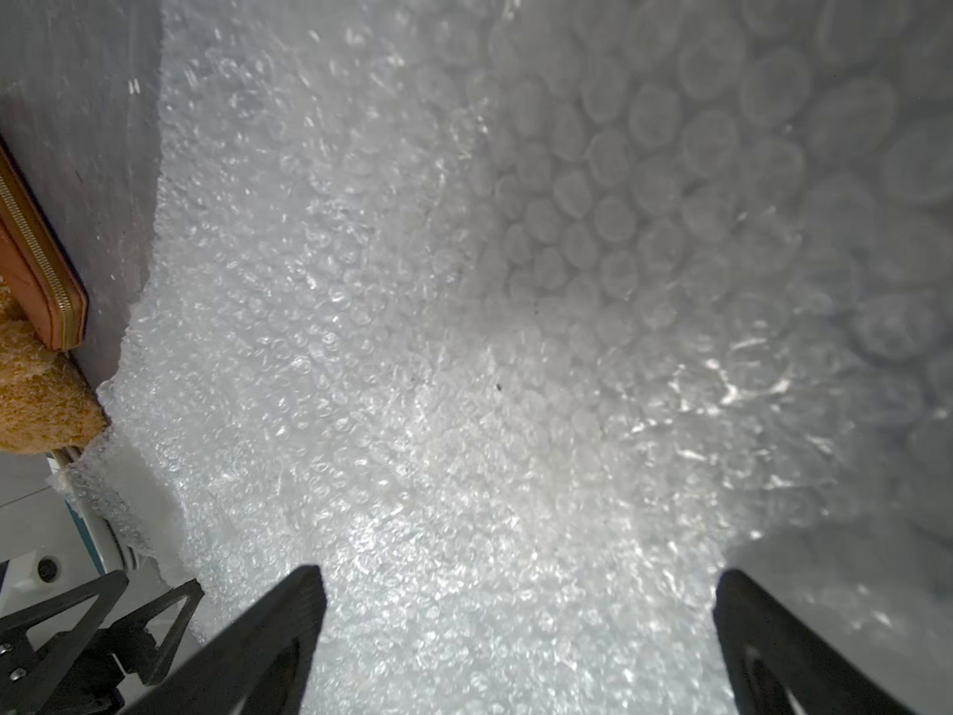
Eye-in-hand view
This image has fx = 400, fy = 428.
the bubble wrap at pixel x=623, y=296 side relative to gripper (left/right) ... right
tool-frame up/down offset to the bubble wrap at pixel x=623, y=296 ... up: 5.6cm
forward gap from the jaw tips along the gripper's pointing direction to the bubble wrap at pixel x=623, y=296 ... 3.4cm
